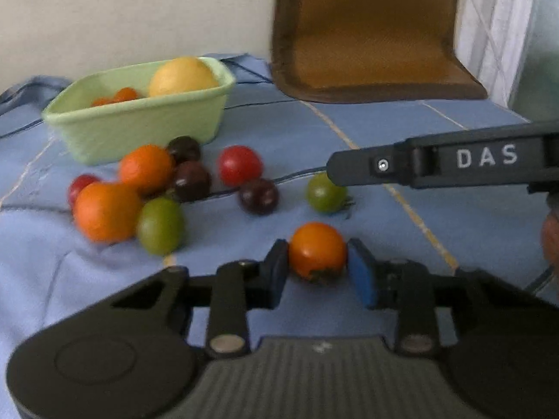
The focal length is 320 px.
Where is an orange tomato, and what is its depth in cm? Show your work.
Pixel: (317, 250)
Edge pixels: (317, 221), (319, 279)
Apparent span = sqrt((319 - 317)**2 + (279 - 221)**2) = 58 px
Physical span ~ 2.7 cm
Distance from the camera = focal length * physical span / apparent span = 320 * 2.7 / 58 = 14.9 cm
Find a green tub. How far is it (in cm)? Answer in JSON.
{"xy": [142, 124], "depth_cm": 21.6}
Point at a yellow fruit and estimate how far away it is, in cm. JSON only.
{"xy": [183, 77], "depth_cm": 24.9}
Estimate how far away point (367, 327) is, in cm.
13.5
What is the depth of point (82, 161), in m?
0.216
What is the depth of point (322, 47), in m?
0.462
